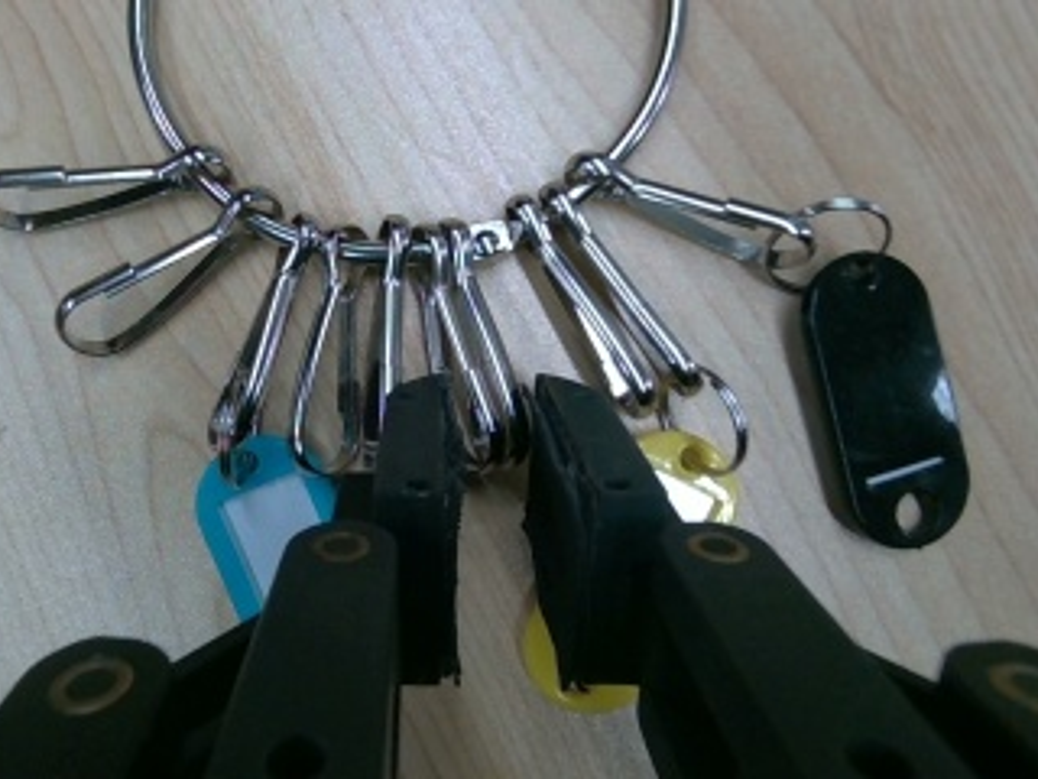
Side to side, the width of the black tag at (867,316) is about 0.02m.
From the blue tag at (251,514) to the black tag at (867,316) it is 0.10m.
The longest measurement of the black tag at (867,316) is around 0.05m.
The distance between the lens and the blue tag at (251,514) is 0.10m.
